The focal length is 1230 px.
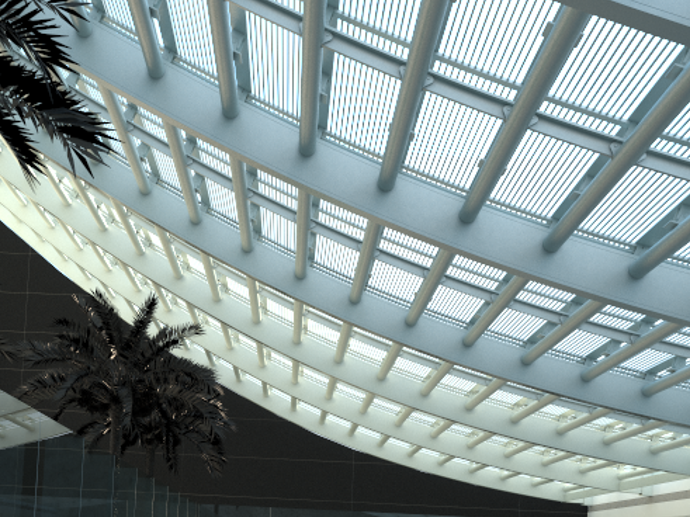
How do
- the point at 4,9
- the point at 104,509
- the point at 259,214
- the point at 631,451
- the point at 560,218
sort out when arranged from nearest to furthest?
the point at 4,9 < the point at 560,218 < the point at 104,509 < the point at 259,214 < the point at 631,451

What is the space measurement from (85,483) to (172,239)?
8184 mm

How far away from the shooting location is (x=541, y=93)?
401 inches

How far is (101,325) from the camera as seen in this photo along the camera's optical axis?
27208mm

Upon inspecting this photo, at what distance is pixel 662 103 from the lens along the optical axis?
383 inches

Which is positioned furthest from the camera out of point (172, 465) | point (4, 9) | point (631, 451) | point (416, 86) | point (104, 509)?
point (172, 465)

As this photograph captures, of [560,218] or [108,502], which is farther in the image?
[108,502]

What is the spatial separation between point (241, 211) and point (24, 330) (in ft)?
74.1

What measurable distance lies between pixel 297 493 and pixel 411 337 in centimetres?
1891

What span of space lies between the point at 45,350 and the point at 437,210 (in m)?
14.0

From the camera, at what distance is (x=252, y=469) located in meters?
37.6

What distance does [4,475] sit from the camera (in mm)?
11160

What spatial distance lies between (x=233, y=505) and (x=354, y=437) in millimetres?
4287

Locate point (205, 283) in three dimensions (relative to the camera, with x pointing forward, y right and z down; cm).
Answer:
(2599, -293, 51)

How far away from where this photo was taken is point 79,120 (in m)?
8.06

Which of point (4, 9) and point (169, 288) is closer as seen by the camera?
point (4, 9)

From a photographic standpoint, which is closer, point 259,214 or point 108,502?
point 108,502

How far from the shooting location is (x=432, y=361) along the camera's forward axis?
22.8 m

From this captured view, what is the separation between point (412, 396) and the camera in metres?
25.6

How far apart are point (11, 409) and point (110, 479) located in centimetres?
673

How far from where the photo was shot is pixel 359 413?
31561 millimetres

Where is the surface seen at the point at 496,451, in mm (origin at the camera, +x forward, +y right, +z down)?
(31508, 3879, 4923)

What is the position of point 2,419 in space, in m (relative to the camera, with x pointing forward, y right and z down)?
(11.03, -3.16, 1.46)
